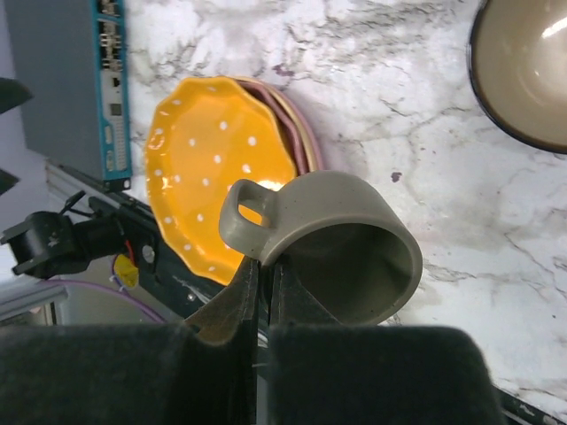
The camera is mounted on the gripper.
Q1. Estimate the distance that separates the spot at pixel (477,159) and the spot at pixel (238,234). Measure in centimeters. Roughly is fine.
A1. 20

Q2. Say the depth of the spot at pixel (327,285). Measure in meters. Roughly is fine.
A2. 0.17

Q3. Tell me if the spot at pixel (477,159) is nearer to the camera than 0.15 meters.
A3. no

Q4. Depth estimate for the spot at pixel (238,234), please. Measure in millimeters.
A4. 129

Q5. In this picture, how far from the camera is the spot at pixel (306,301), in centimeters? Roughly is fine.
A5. 9

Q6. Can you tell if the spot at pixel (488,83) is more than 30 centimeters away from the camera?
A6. no

